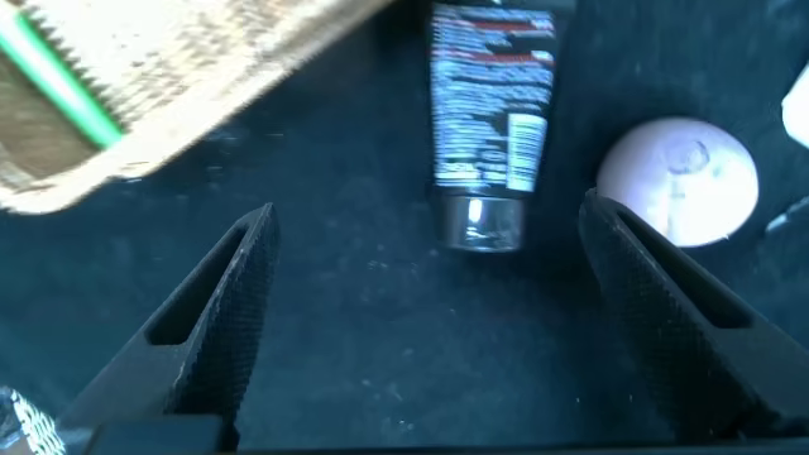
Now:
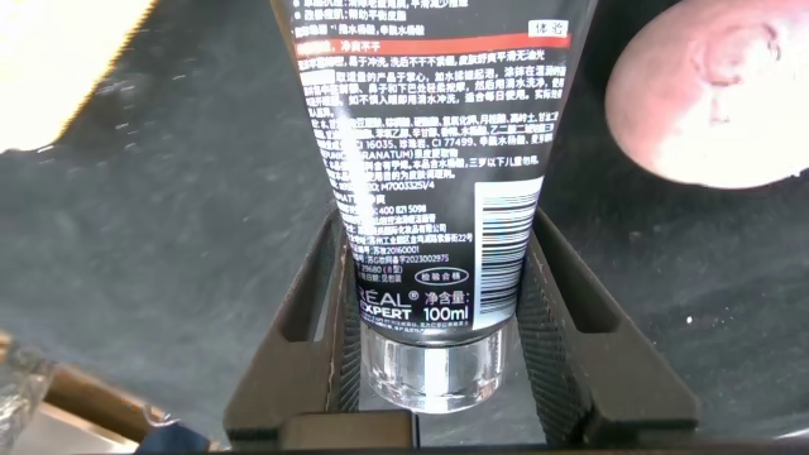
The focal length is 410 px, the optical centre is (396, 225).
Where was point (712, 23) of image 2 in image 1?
[664, 139]
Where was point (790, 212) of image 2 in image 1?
[718, 282]
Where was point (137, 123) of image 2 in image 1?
[226, 167]
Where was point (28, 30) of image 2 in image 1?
[170, 87]
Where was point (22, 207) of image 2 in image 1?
[84, 231]
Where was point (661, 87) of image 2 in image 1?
[636, 175]
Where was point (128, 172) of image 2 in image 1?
[202, 208]
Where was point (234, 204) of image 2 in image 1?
[290, 244]
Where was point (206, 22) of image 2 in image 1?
[312, 98]
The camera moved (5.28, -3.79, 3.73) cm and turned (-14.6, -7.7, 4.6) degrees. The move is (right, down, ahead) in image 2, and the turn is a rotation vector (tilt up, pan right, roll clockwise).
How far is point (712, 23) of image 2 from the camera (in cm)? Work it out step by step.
Match in image 1: (664, 139)
Lens distortion: small
Corrected for the turn = (664, 139) rotated by (14.6, 7.7, -4.6) degrees = (773, -26)
Parallax in x = 773 − 712 = 61 px
Pixels from centre = 773 − 396 = 377 px
Depth = (focal length × move right − pixels from centre × move ahead) / parallax = (410 × 5.28 − 377 × 3.73) / 61 = (2164.8 − 1406.21) / 61 = 758.59 / 61 = 12.4 cm
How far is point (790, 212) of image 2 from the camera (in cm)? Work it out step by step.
Match in image 1: (718, 282)
Lens distortion: small
Corrected for the turn = (718, 282) rotated by (14.6, 7.7, -4.6) degrees = (820, 145)
Parallax in y = 145 − 212 = -67 px
Pixels from centre = 145 − 225 = -80 px
Depth = (focal length × move down − pixels from centre × move ahead) / parallax = (410 × (-3.79) − (-80) × 3.73) / (-67) = (-1553.9 − (-298.4)) / (-67) = -1255.5 / (-67) = 18.7 cm
